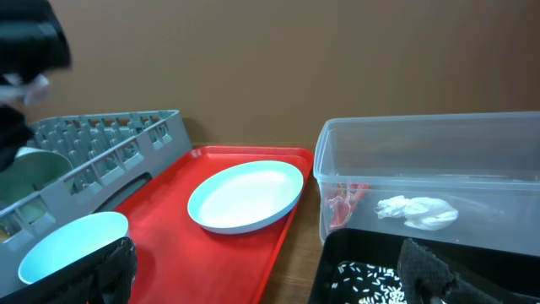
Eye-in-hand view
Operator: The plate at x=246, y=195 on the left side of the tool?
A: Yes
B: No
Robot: A
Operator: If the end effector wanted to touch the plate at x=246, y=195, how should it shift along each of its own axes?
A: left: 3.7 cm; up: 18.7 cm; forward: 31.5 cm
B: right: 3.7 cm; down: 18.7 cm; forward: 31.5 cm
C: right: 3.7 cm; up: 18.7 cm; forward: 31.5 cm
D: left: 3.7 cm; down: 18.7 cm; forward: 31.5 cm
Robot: D
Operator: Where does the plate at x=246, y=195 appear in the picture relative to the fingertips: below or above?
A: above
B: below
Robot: A
